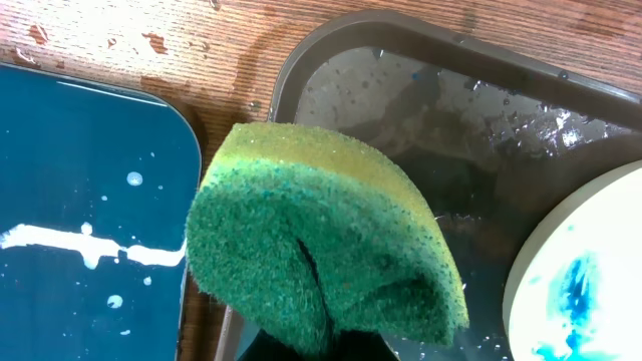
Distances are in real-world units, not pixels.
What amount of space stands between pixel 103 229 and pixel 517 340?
0.849 feet

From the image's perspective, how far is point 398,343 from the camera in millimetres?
222

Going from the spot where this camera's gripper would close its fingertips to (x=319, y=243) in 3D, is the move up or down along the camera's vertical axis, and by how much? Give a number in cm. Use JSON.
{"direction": "up", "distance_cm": 2.1}

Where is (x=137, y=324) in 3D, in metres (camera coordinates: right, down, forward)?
(-0.113, 0.087, 0.197)

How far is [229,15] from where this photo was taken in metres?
0.151

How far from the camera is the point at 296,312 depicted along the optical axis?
6.9 centimetres

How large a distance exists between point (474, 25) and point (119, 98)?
0.177 meters

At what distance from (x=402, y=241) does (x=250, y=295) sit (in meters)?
0.034

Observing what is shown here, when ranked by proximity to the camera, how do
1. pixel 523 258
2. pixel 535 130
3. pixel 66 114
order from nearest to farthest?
1. pixel 66 114
2. pixel 535 130
3. pixel 523 258

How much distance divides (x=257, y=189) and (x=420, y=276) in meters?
0.038

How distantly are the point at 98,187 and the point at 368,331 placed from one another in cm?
16.3

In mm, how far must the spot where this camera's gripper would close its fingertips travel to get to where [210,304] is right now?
133

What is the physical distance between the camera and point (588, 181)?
19.4 cm

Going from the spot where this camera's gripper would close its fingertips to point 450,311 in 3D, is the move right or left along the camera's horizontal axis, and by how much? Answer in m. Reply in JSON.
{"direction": "right", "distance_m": 0.029}

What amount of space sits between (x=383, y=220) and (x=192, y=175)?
0.132 m

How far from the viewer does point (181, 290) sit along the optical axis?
19.2 centimetres

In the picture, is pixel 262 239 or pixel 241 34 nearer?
pixel 262 239

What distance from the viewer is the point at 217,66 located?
6.19 inches

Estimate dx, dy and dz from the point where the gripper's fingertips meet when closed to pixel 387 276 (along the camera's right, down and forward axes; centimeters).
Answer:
(1.5, -1.4, -2.7)

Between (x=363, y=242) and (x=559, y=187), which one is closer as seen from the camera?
(x=363, y=242)

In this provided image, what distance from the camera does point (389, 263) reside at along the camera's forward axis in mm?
67

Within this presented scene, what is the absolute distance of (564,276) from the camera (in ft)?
0.658

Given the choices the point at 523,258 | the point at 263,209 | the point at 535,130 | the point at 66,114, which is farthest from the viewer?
the point at 523,258

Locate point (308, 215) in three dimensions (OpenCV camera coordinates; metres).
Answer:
(-0.003, 0.007, 0.065)

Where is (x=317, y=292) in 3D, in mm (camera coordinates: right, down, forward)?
(-1, 24, 70)

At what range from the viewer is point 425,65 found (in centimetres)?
16.3

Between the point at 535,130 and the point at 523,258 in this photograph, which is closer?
the point at 535,130
